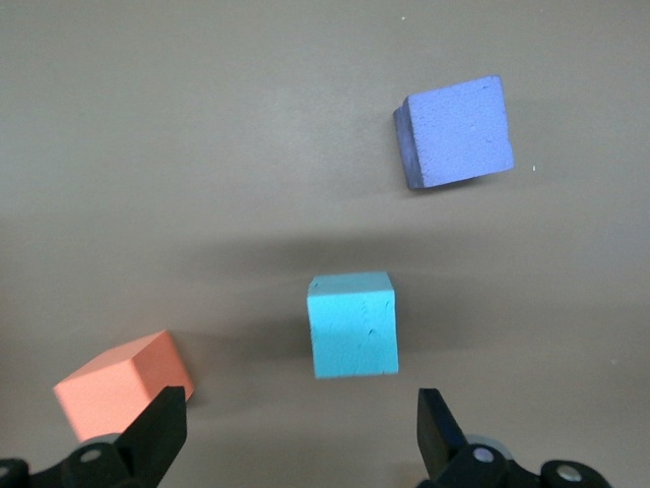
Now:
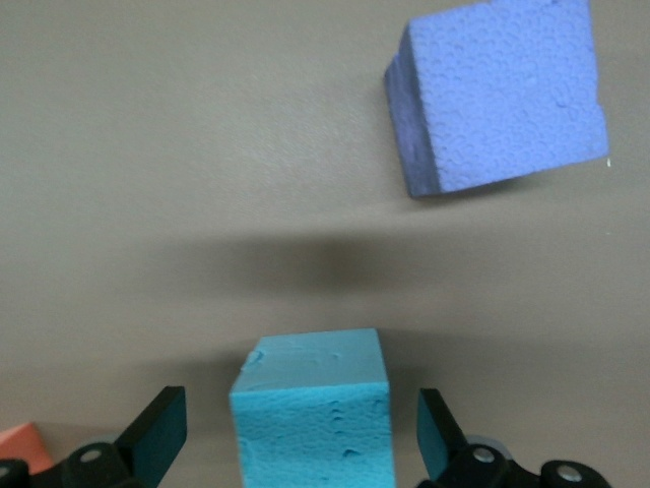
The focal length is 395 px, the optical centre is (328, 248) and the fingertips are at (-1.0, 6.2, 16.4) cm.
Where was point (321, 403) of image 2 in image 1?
[356, 302]
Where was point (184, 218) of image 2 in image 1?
[267, 201]
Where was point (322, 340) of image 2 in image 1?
[353, 276]
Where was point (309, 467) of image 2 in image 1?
[349, 339]
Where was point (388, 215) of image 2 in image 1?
[395, 199]
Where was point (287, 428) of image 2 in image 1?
[337, 317]
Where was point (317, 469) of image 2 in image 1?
[354, 340]
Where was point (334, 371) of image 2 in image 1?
[362, 288]
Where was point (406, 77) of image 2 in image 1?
[406, 122]
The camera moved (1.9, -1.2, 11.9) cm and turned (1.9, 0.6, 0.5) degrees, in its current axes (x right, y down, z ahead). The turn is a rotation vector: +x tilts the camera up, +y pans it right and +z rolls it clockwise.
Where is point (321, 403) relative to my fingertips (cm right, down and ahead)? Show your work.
In image 1: (356, 302)
Lens distortion: small
With the camera's turn undone = (356, 302) rotated by (-1.9, -0.6, -0.5) degrees = (353, 315)
Shift in y = 315 - 403 = -88 px
Pixels from centre = 315 - 248 = 67 px
Depth = (focal length · move down - pixels from centre · move ahead) / shift = (395 · (-1.2) - 67 · 11.9) / (-88) = (-474 - 797.3) / (-88) = -1271.3 / (-88) = 14.4 cm
Right of the camera = (x - centre x) · depth / focal length = (321 - 328) · 14.4 / 395 = -0.3 cm
Down from the camera = (y - centre y) · depth / focal length = (403 - 248) · 14.4 / 395 = 5.7 cm
From the fingertips = (right, down, depth) - fingertips = (-0.3, 5.7, 14.4) - (-1.0, 6.2, 16.4) = (0.7, -0.5, -2.0) cm
Is that point where the fingertips would close? yes
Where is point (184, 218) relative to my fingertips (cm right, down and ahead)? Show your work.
In image 1: (267, 201)
Lens distortion: small
With the camera's turn undone = (267, 201) rotated by (-1.9, -0.6, -0.5) degrees = (263, 215)
Shift in x = 263 - 184 = 79 px
Pixels from centre = 263 - 328 = -65 px
Depth = (focal length · move right - pixels from centre · move ahead) / shift = (395 · 1.9 - (-65) · 11.9) / 79 = (750.5 - (-773.5)) / 79 = 1524 / 79 = 19.3 cm
Right of the camera = (x - centre x) · depth / focal length = (184 - 328) · 19.3 / 395 = -7.0 cm
Down from the camera = (y - centre y) · depth / focal length = (218 - 248) · 19.3 / 395 = -1.5 cm
From the fingertips = (right, down, depth) - fingertips = (-7.0, -1.5, 19.3) - (-1.0, 6.2, 16.4) = (-6.0, -7.7, 2.9) cm
Is that point where the fingertips would close? no
